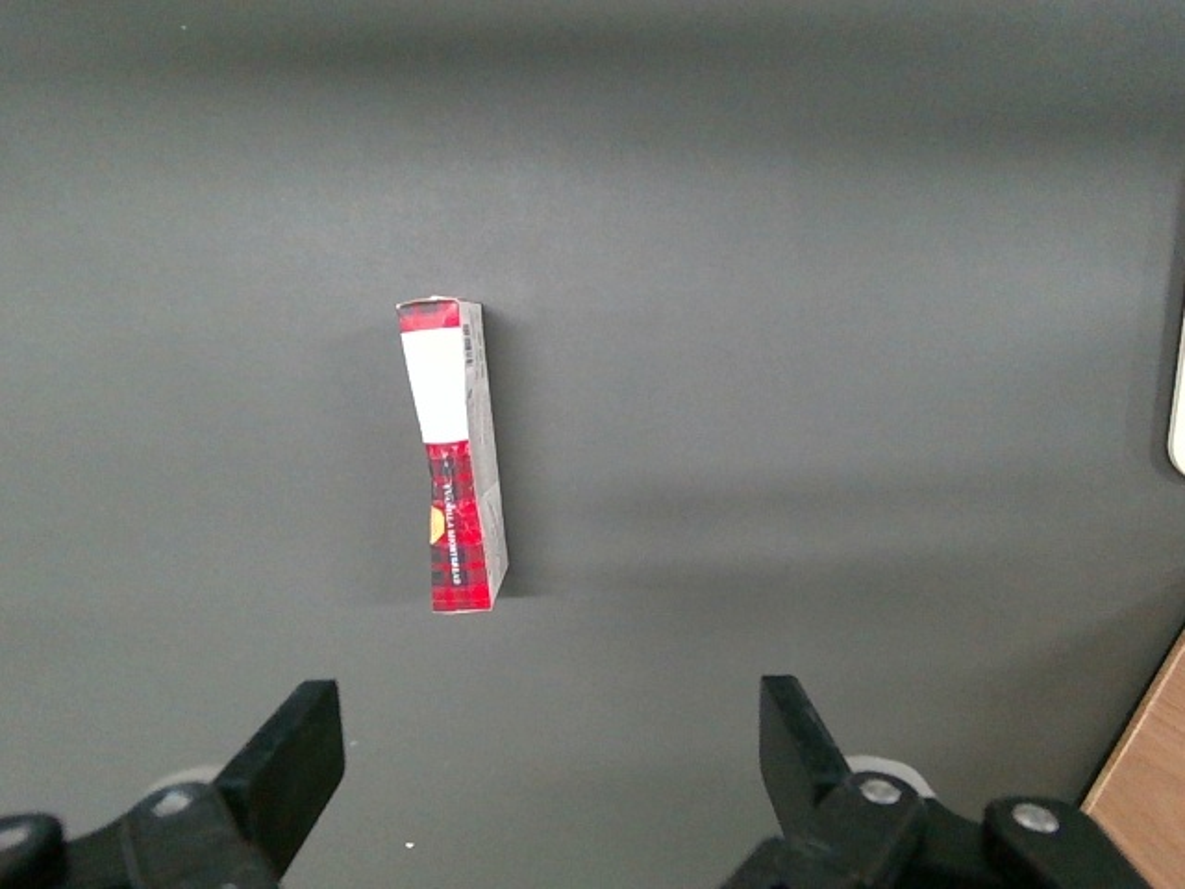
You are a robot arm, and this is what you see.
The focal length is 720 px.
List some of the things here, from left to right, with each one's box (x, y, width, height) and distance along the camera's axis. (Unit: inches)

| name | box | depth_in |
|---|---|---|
| red and white box | [398, 296, 111, 317] | 16.9 |
| white plastic object | [846, 756, 91, 42] | 23.4 |

